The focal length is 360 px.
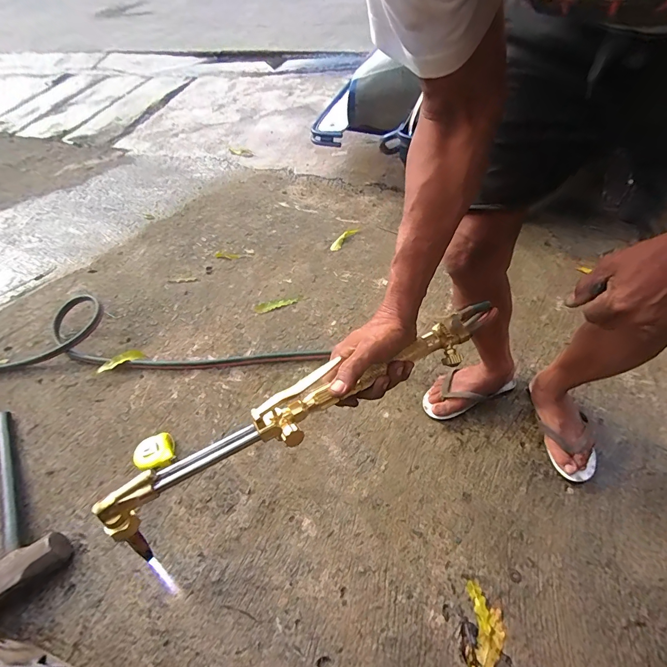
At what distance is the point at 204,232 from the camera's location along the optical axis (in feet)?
4.774

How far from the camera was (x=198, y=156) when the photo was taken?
193.1 cm

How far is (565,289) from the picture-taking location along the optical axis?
109.1cm

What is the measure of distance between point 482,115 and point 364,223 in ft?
3.733

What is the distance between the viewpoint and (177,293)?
1166 millimetres

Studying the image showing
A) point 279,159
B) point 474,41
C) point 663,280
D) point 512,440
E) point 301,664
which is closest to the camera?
point 474,41

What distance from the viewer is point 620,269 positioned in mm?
370

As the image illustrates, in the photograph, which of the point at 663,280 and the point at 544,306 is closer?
the point at 663,280

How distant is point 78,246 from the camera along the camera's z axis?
1.365 meters

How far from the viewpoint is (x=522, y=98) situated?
0.430 m

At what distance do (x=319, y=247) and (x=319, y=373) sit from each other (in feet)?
3.443

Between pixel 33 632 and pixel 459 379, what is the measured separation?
917 millimetres

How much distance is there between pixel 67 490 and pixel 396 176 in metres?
1.598

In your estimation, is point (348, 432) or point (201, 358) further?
point (201, 358)

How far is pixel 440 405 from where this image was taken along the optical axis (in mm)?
812

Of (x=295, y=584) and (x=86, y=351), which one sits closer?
(x=295, y=584)

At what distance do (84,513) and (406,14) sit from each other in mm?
911

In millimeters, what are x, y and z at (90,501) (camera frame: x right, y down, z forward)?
(-491, 339, 722)

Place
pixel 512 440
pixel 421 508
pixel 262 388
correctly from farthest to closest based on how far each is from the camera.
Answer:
pixel 262 388 → pixel 512 440 → pixel 421 508

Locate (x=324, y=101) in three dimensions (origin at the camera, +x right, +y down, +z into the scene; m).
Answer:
(-0.052, -1.413, 2.172)

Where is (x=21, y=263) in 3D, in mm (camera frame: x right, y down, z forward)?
(-1098, -247, 1255)

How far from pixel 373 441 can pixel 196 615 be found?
438 millimetres

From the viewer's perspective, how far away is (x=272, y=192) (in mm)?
1663
